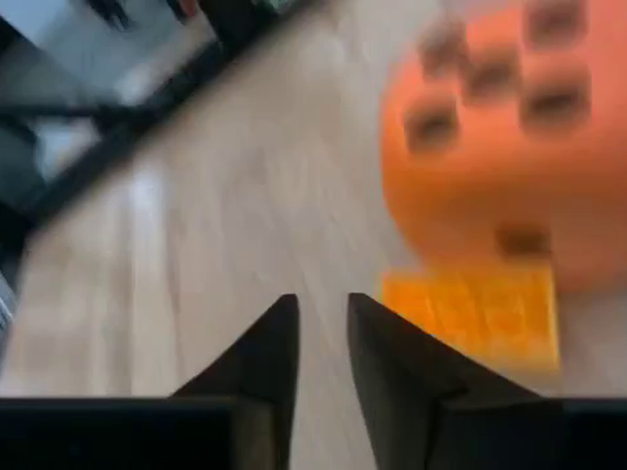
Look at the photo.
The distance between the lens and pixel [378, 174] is 24.8cm.
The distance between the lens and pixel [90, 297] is 34.8cm.
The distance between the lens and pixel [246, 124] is 35.1cm.
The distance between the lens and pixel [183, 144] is 39.3cm.
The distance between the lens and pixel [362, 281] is 21.7cm.
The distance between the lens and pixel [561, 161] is 11.6cm.
